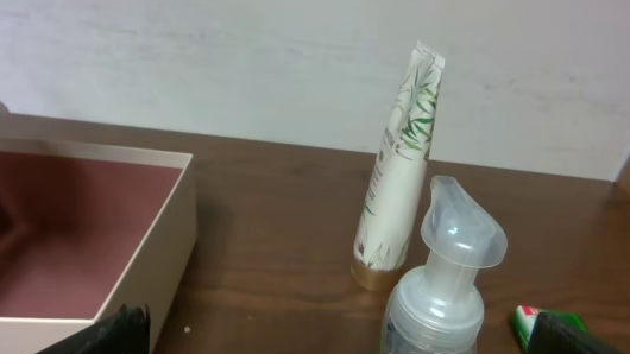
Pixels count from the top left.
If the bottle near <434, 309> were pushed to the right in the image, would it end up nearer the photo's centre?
No

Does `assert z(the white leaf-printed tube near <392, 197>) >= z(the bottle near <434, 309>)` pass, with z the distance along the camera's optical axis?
Yes

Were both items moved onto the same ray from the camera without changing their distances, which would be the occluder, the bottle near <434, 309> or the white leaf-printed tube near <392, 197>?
The bottle

